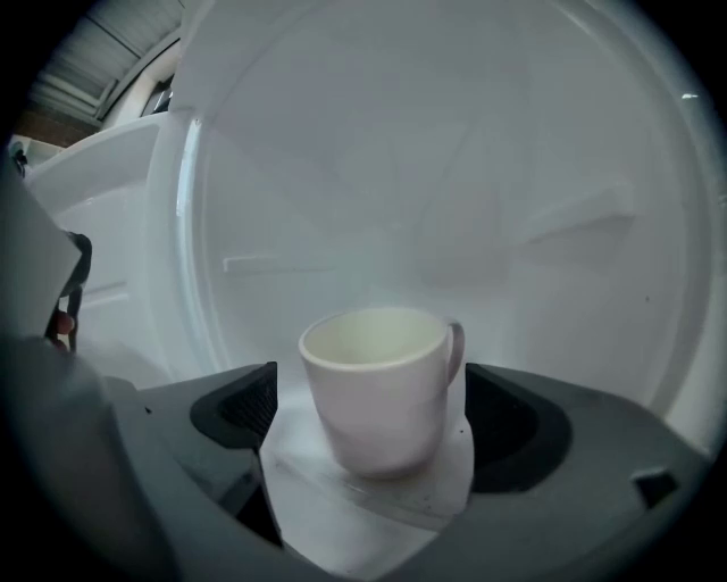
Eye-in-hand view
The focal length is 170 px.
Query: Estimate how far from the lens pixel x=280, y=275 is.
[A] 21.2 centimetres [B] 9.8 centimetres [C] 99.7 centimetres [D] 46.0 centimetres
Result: [A] 21.2 centimetres
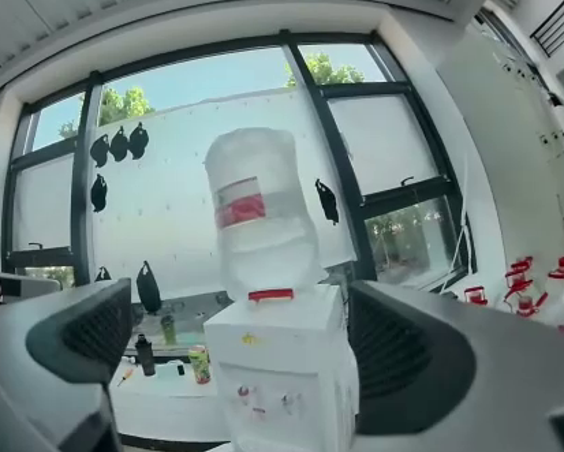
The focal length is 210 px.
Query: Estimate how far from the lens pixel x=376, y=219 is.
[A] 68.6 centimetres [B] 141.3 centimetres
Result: [B] 141.3 centimetres
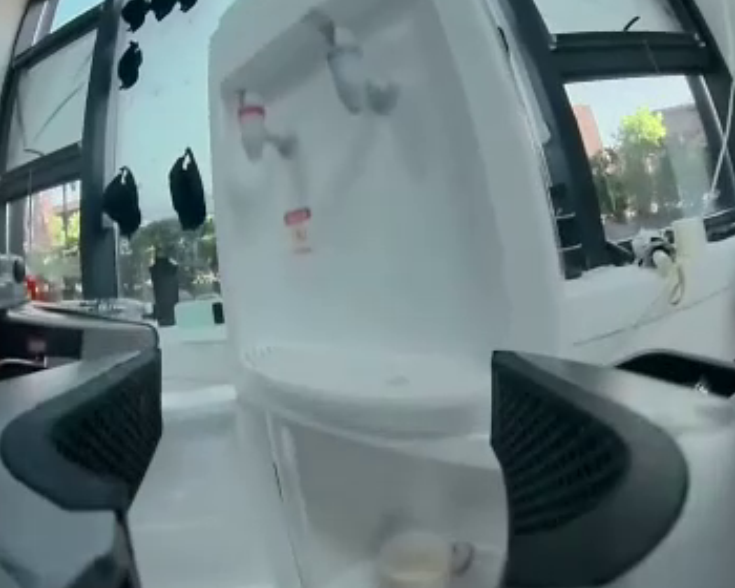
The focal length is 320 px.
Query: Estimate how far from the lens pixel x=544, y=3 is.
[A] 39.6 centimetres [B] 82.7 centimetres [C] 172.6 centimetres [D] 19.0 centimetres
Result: [B] 82.7 centimetres
